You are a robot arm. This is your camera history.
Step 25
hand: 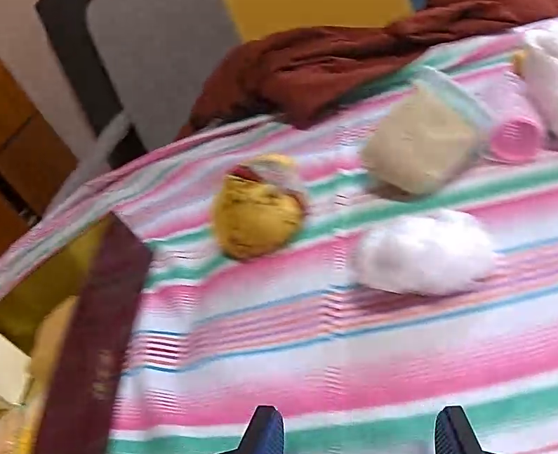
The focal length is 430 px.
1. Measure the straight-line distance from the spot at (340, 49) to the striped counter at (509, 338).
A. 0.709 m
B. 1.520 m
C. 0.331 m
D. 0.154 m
C
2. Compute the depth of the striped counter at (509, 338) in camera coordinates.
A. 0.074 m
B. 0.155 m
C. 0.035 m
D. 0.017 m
B
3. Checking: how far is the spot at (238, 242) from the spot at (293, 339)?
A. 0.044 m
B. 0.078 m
B
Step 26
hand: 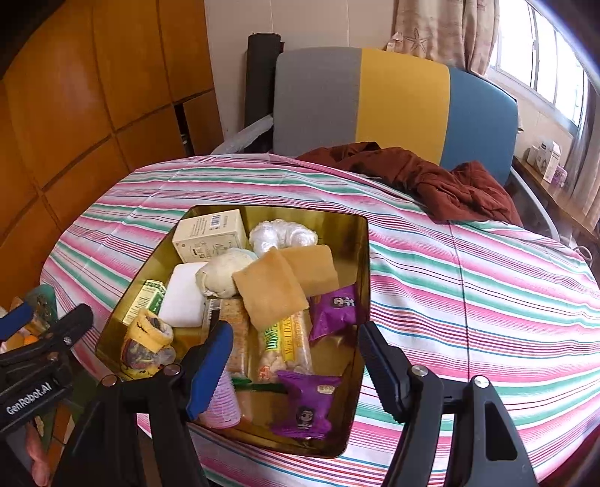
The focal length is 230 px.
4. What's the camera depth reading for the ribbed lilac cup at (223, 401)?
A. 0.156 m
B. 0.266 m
A
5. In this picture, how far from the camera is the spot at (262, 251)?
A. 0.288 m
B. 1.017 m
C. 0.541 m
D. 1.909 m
A
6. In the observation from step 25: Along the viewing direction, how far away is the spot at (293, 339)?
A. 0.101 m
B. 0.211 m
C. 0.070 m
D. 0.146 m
B
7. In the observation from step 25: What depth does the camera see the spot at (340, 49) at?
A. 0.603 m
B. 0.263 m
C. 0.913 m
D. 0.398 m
D
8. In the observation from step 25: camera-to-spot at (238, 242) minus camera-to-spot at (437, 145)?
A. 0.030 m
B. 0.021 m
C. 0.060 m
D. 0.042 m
D
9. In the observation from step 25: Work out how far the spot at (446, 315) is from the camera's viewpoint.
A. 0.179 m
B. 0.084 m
A
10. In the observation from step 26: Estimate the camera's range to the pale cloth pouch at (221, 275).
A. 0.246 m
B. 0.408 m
A
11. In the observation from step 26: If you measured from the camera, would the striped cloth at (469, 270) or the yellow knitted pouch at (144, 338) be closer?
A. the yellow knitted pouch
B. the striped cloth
A
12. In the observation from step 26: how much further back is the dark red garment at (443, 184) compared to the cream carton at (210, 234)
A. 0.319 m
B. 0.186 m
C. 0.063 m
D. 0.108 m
C
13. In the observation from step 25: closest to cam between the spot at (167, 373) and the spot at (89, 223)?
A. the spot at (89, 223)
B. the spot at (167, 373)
B
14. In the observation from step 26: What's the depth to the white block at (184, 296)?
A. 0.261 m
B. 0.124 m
A
